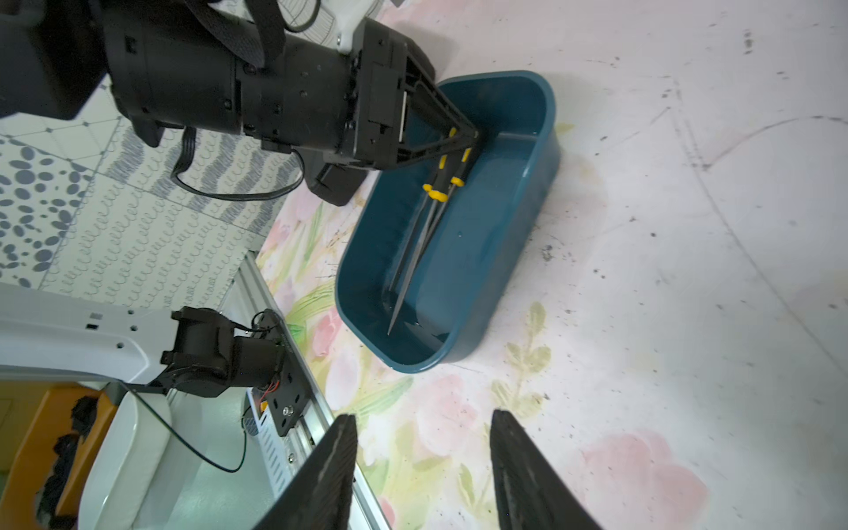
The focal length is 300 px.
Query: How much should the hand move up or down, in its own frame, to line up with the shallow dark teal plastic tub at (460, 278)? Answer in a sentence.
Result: The up/down offset of the shallow dark teal plastic tub at (460, 278) from the tool axis, in the end effector's frame, is 5.9cm down.
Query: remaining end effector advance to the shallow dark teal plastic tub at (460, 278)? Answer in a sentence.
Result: In the pointing direction, the distance still to close between the jaws and the shallow dark teal plastic tub at (460, 278) is 19.3cm.
